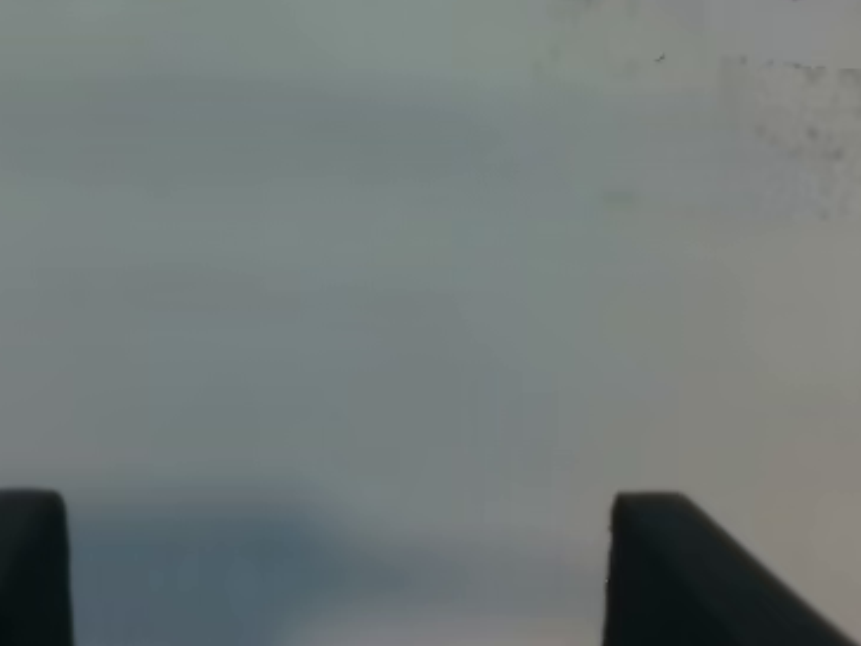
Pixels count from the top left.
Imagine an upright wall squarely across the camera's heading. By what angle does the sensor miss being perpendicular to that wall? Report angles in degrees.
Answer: 31 degrees.
